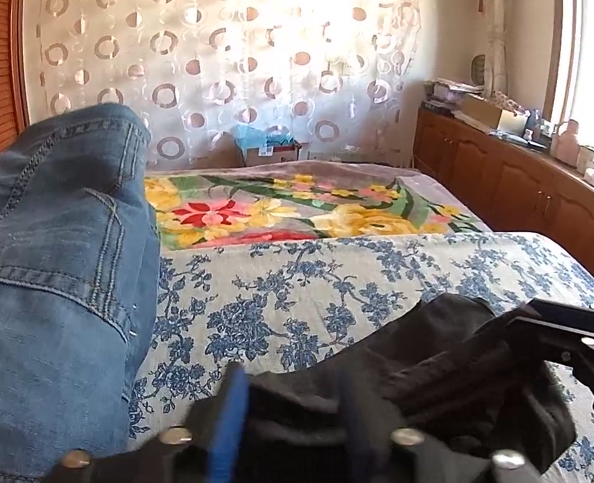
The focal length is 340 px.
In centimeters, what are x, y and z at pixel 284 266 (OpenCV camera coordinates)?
(-1.1, 2.2, 30.8)

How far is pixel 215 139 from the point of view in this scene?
6.105ft

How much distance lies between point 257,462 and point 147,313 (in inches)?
4.72

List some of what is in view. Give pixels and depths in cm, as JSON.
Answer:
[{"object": "wooden cabinet", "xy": [555, 197], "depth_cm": 116.8}, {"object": "flowered blanket", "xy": [301, 206], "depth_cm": 106.7}]

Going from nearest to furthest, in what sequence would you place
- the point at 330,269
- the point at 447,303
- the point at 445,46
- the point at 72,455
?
the point at 72,455 → the point at 447,303 → the point at 330,269 → the point at 445,46

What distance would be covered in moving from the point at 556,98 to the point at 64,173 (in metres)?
2.15

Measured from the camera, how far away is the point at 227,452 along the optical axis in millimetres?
73

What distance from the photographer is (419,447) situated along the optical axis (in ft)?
0.21

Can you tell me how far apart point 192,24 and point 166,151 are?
0.74 metres

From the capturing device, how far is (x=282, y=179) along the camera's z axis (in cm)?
123.1

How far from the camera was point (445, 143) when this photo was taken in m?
1.85

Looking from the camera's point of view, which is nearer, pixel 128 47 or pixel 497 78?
pixel 128 47

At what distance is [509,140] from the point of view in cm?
143.3

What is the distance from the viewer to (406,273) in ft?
1.02

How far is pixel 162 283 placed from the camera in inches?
10.98

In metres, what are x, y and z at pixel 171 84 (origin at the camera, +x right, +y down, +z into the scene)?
(-0.669, -0.876, 1.637)

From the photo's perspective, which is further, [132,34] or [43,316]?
[132,34]

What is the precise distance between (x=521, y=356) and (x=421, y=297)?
14.2 centimetres
